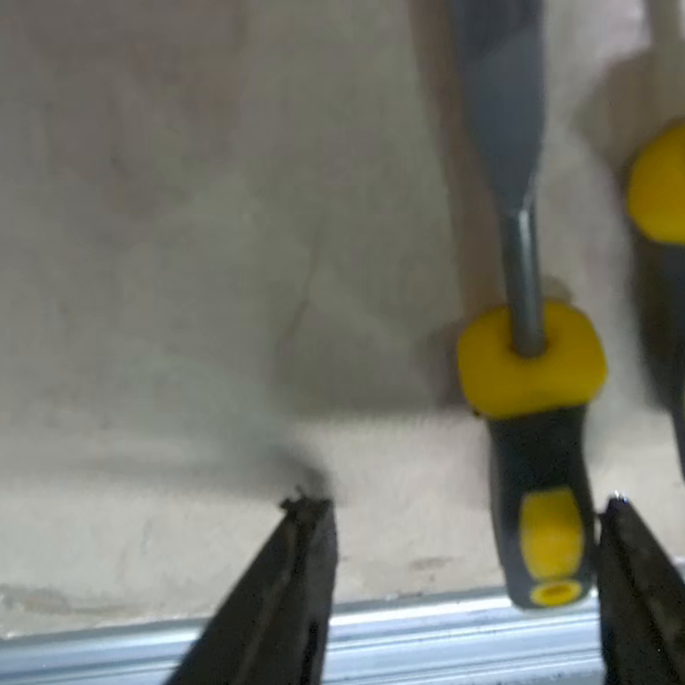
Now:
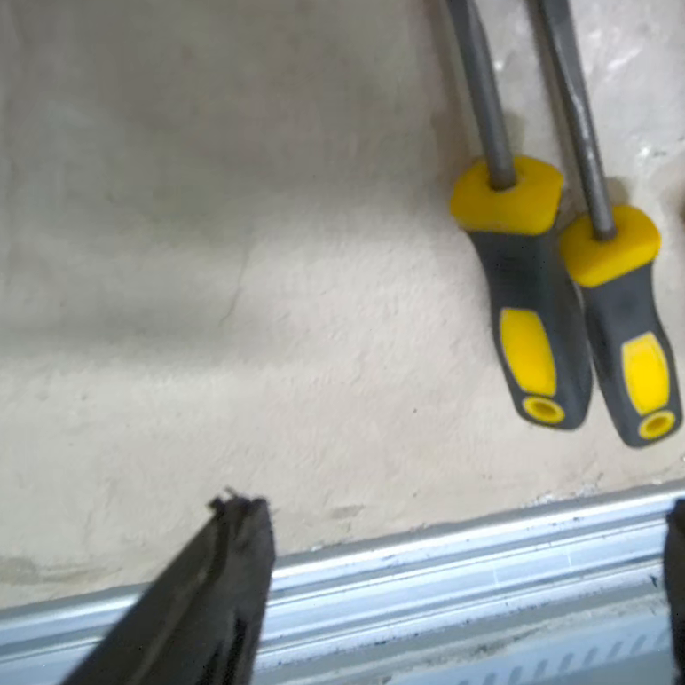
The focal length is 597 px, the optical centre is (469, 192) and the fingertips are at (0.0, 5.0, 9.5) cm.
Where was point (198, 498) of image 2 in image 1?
[252, 541]
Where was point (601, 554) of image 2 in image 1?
out of view
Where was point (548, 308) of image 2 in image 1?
out of view
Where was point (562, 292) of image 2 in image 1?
out of view
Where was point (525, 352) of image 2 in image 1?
out of view
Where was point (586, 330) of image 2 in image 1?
out of view
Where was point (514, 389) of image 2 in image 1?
out of view
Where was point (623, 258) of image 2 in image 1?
out of view
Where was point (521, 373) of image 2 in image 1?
out of view
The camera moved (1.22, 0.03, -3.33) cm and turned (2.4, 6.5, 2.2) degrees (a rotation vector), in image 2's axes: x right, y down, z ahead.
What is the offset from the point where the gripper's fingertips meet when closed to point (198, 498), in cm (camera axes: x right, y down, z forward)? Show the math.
Match in image 1: (252, 541)
Lens distortion: small
With the camera's turn undone = (252, 541) rotated by (-2.4, -6.5, -2.2) degrees = (180, 604)
Shift in y = 604 − 498 = 106 px
Pixels from centre = 604 − 192 = 412 px
Depth = (focal length × move down − pixels from centre × move ahead) / shift = (597 × 0.03 − 412 × (-3.33)) / 106 = (17.91 − (-1371.96)) / 106 = 1389.87 / 106 = 13.1 cm
Right of the camera ≈ -5.9 cm
Down from the camera ≈ 6.3 cm
Offset = (right, down, depth) − fingertips = (-5.9, 6.3, 13.1) − (0.0, 5.0, 9.5) = (-5.9, 1.3, 3.6) cm
Between the fingers? no
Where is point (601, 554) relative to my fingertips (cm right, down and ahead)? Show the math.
Match in image 1: out of view, so can't triangulate
Estimated depth ≈ 19.4 cm
Right of the camera ≈ 4.3 cm
Down from the camera ≈ 11.0 cm
Offset = (right, down, depth) − fingertips = (4.3, 11.0, 19.4) − (0.0, 5.0, 9.5) = (4.3, 6.0, 9.9) cm
Between the fingers? no
